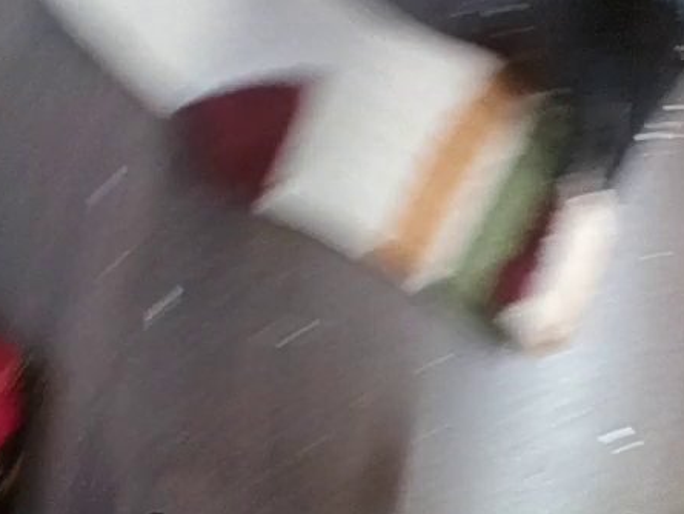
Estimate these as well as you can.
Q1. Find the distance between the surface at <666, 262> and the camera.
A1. About 173 millimeters.

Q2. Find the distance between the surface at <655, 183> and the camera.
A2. About 180 millimeters.

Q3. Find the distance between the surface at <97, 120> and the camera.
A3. About 180 millimeters.

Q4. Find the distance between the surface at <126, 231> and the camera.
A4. About 172 millimeters.

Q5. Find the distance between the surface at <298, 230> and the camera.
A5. About 173 millimeters.

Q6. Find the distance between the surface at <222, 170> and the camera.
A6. About 176 millimeters.

